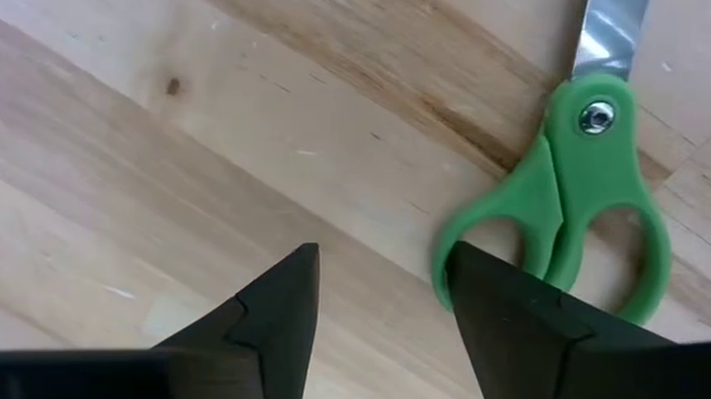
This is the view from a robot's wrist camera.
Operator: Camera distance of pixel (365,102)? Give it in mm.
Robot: 91 mm
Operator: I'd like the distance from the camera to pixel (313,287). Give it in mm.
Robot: 91 mm
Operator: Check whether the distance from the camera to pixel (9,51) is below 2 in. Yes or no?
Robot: no
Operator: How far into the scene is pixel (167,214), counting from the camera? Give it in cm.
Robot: 10.8 cm
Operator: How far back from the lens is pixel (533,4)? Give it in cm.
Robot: 7.9 cm
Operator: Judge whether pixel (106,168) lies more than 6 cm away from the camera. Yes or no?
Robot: yes
